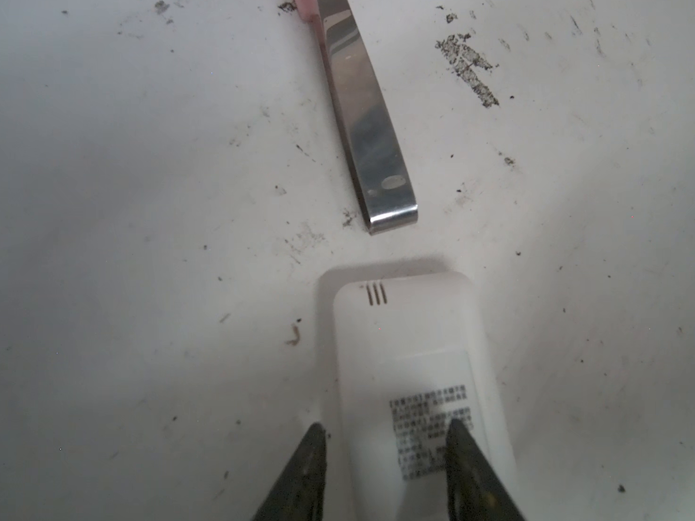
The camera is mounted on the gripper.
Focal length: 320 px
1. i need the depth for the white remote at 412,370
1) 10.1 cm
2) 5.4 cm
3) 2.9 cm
1
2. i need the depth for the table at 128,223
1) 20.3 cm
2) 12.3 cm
2
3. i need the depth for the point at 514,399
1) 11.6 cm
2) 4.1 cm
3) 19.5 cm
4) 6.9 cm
1
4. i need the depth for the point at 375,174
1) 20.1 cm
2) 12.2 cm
2
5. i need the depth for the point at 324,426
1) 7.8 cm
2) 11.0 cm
2
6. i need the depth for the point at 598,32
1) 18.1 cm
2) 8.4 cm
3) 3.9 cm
1
